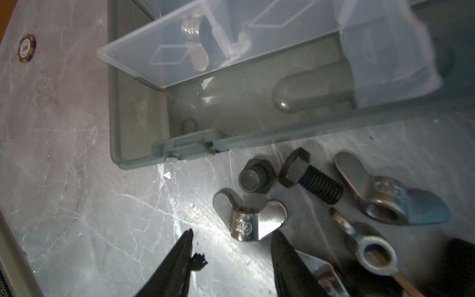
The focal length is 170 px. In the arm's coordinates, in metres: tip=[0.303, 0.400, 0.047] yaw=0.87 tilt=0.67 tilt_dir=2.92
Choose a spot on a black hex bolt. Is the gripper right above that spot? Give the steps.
Black hex bolt: at (308, 177)
Going straight down, the gripper lands at: (238, 229)
Error right in the image ~ 0.042 m
Error up in the image ~ 0.032 m
Image right, in the arm's axes = (cos(yaw), sin(yaw)) = (cos(0.87), sin(0.87)) = (0.645, 0.764)
Image up, in the arm's axes = (-sin(yaw), cos(yaw)) = (-0.764, 0.645)
Move = error right * image right + error up * image up = 0.042 * (0.645, 0.764) + 0.032 * (-0.764, 0.645) = (0.003, 0.053) m
Goal = tip + move = (0.303, 0.400) + (0.003, 0.053) = (0.306, 0.453) m
Length of the move = sqrt(0.003**2 + 0.053**2) = 0.053 m
Lined up (within 0.02 m)? 0.053 >= 0.02, so no
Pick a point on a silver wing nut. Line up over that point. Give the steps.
Silver wing nut: at (248, 218)
Going straight down, the gripper lands at: (238, 229)
Error right in the image ~ 0.006 m
Error up in the image ~ 0.007 m
Image right, in the arm's axes = (cos(yaw), sin(yaw)) = (cos(0.87), sin(0.87)) = (0.645, 0.764)
Image up, in the arm's axes = (-sin(yaw), cos(yaw)) = (-0.764, 0.645)
Move = error right * image right + error up * image up = 0.006 * (0.645, 0.764) + 0.007 * (-0.764, 0.645) = (-0.001, 0.009) m
Goal = tip + move = (0.303, 0.400) + (-0.001, 0.009) = (0.302, 0.409) m
Length of the move = sqrt((-0.001)**2 + 0.009**2) = 0.009 m
Lined up before moving (within 0.02 m)? 0.009 < 0.02, so yes
